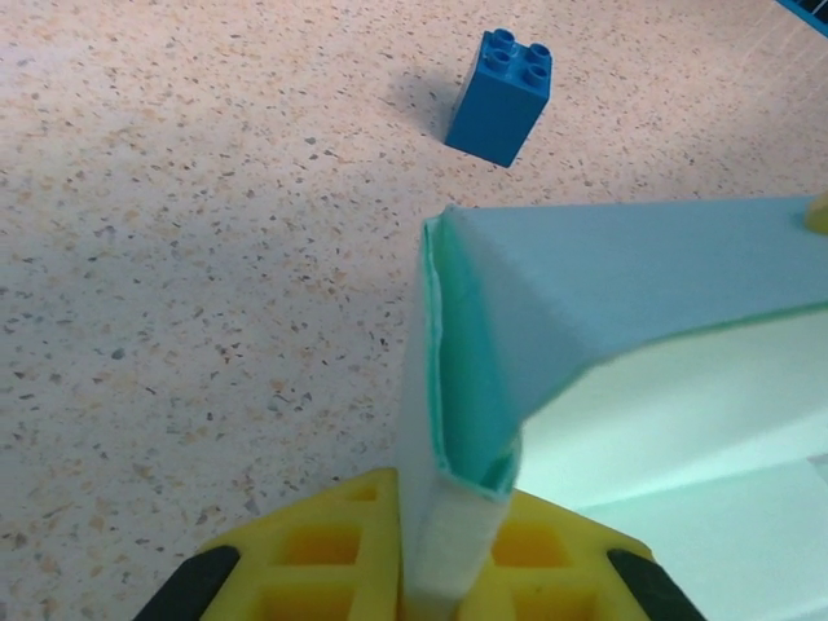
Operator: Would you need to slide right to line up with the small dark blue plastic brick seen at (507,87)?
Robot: yes
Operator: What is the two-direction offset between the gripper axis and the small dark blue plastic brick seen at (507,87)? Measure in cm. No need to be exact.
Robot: Shift 3 cm to the right and 6 cm up.
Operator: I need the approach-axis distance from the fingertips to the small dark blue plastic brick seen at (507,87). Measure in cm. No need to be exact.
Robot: Something like 15 cm.
